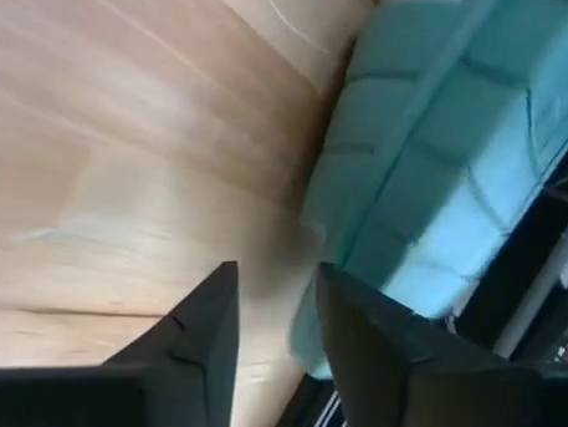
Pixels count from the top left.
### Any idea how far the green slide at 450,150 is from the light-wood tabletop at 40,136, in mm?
99 mm

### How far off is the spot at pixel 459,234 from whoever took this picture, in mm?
120 mm

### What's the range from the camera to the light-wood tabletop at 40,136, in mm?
84 mm

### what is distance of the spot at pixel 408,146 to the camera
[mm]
113 mm

